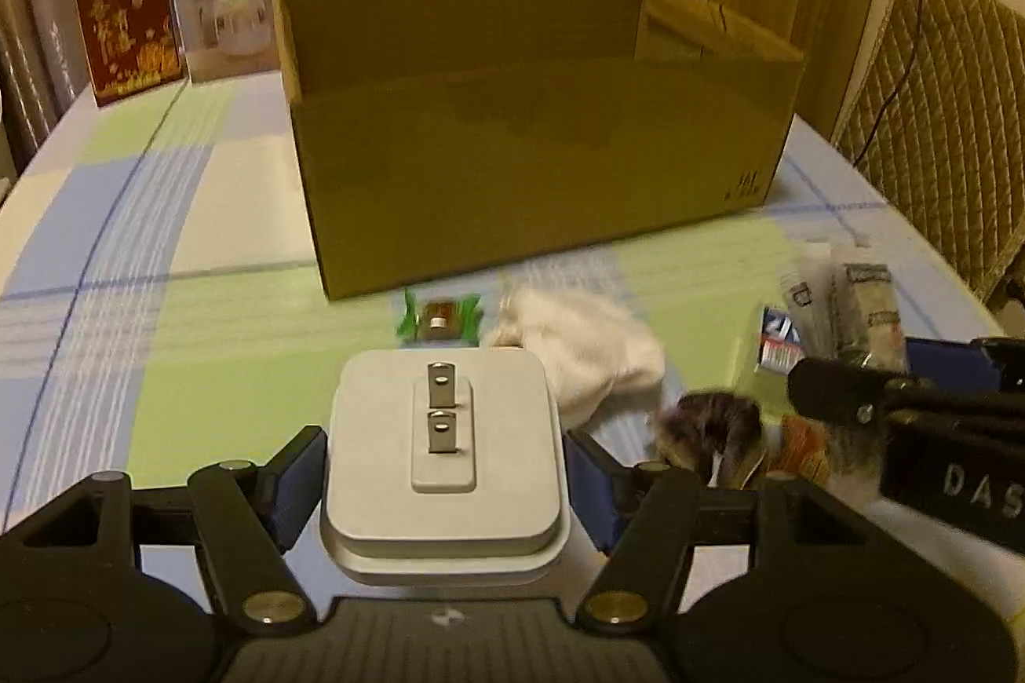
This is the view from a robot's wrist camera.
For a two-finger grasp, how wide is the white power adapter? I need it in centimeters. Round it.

5

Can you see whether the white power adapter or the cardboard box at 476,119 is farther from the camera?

cardboard box

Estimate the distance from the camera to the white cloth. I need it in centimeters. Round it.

26

